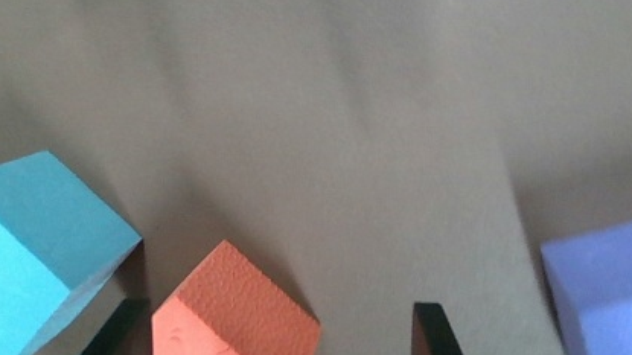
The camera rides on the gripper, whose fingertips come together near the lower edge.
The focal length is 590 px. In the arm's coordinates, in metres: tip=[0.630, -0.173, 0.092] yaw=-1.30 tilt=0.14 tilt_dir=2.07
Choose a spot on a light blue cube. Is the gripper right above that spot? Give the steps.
Light blue cube: pixel (17, 244)
Where the gripper would land: (325, 235)
Gap right in the image: about -0.108 m
Gap up in the image: about 0.012 m
Image right, in the arm's axes = (cos(yaw), sin(yaw)) = (cos(-1.30), sin(-1.30)) = (0.267, -0.964)
Image up, in the arm's axes = (-sin(yaw), cos(yaw)) = (0.964, 0.267)
Move = gap right * image right + gap up * image up = -0.108 * (0.267, -0.964) + 0.012 * (0.964, 0.267) = (-0.017, 0.107) m
New position = tip + move = (0.630, -0.173) + (-0.017, 0.107) = (0.613, -0.066) m
Distance to move = sqrt((-0.017)^2 + 0.107^2) = 0.108 m
Lined up (within 0.02 m)? 0.108 >= 0.02, so no
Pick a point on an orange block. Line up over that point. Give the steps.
Orange block: pixel (233, 342)
Where the gripper would land: (325, 235)
Gap right in the image: about -0.027 m
Gap up in the image: about -0.024 m
Image right, in the arm's axes = (cos(yaw), sin(yaw)) = (cos(-1.30), sin(-1.30)) = (0.267, -0.964)
Image up, in the arm's axes = (-sin(yaw), cos(yaw)) = (0.964, 0.267)
Move = gap right * image right + gap up * image up = -0.027 * (0.267, -0.964) + (-0.024) * (0.964, 0.267) = (-0.030, 0.020) m
New position = tip + move = (0.630, -0.173) + (-0.030, 0.020) = (0.600, -0.153) m
Distance to move = sqrt((-0.030)^2 + 0.020^2) = 0.036 m
Lined up already (within 0.02 m)? 0.036 >= 0.02, so no
